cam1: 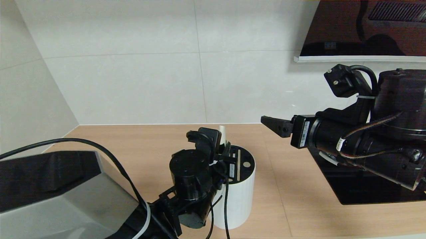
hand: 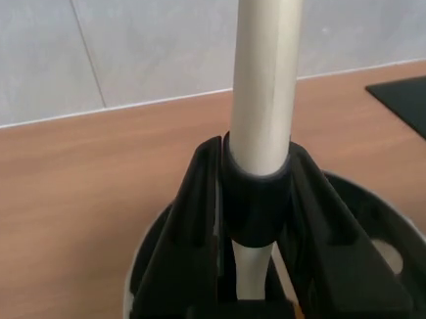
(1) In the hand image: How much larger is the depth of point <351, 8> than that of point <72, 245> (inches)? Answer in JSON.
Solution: {"value_in": 10.0}
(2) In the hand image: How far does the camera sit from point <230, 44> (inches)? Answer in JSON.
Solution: {"value_in": 24.0}
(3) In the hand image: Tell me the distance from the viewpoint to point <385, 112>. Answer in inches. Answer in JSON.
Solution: {"value_in": 23.4}
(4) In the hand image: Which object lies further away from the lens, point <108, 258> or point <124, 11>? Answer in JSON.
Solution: {"value": "point <124, 11>"}
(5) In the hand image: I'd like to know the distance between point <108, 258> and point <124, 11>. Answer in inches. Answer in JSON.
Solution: {"value_in": 15.5}
